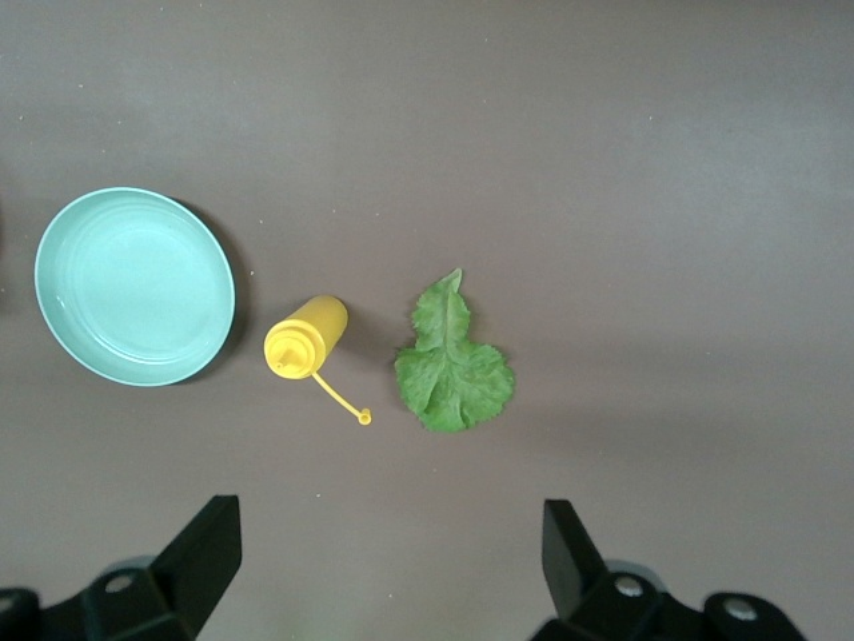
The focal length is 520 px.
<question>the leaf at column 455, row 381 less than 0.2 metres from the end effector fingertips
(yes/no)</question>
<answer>No</answer>
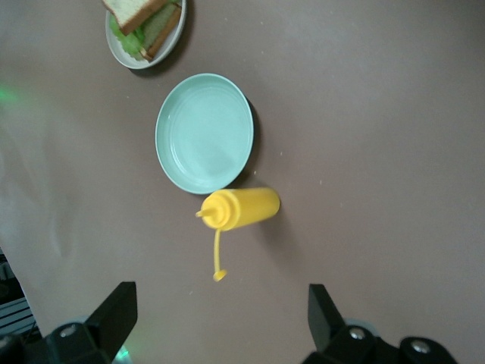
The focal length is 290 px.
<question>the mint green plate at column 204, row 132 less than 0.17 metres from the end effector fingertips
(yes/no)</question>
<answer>No</answer>
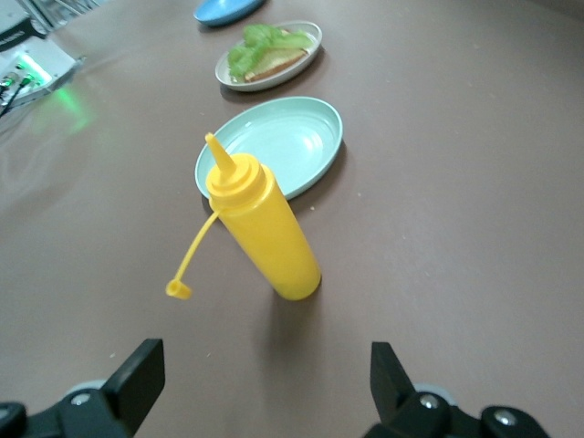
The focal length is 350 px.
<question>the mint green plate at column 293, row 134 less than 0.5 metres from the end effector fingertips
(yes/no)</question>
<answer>Yes</answer>
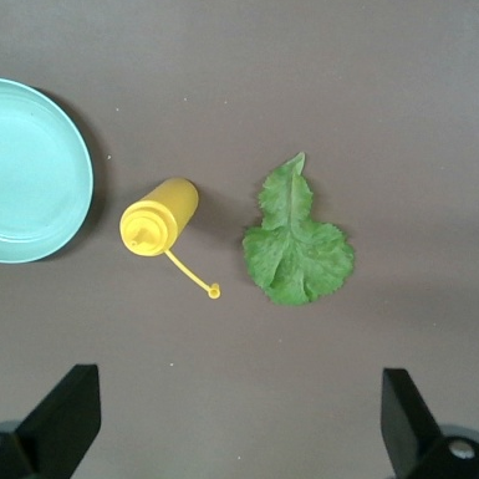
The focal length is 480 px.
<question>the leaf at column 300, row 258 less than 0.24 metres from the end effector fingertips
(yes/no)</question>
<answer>No</answer>
